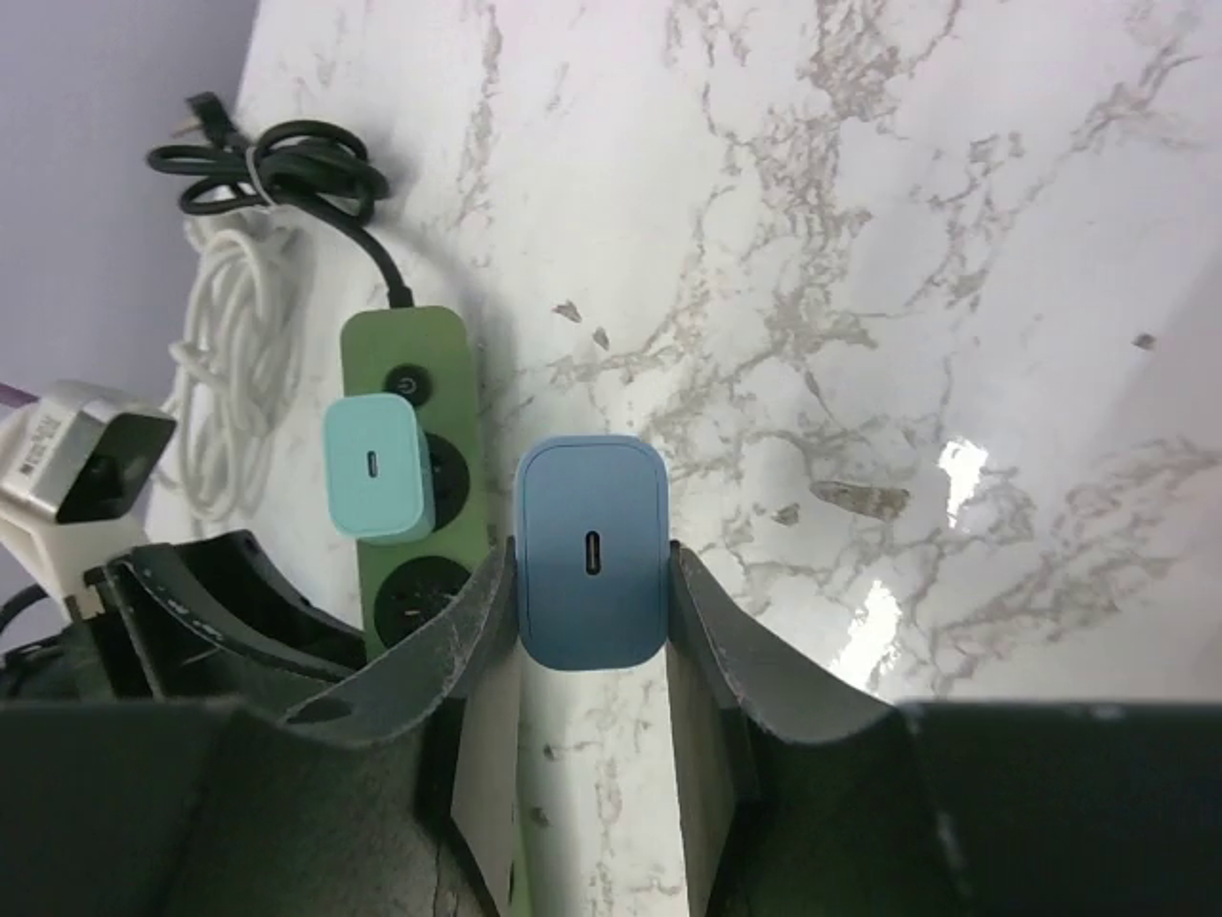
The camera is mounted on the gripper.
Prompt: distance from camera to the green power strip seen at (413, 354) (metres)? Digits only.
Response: 0.271

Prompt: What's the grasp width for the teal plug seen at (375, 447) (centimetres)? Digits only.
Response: 3.0

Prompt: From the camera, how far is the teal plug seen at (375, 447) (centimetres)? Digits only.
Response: 22.4

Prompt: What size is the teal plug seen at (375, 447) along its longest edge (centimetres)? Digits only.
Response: 4.5

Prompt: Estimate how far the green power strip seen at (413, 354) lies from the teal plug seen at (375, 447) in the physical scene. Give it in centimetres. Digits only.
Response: 5.8

